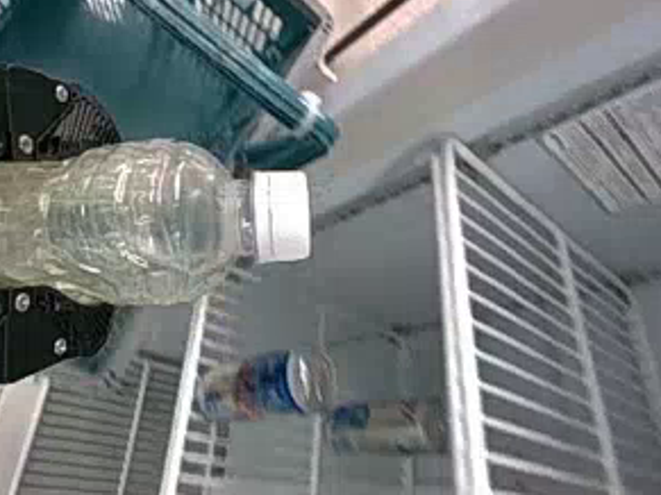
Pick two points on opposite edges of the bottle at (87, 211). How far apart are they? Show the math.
Physical size ≈ 4.6 cm
Endpoints: (87, 153), (87, 303)
Size in pixels = 303 − 153 = 150 px
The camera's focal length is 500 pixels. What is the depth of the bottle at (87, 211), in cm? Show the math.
Distance = focal length × physical size / size in pixels = 500 × 4.6 / 150 = 15.3 cm
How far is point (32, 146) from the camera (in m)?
0.142
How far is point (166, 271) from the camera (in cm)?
14.8
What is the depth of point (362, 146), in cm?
35.6
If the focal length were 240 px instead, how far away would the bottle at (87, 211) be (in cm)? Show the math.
Distance = focal length × physical size / size in pixels = 240 × 4.6 / 150 = 7.4 cm
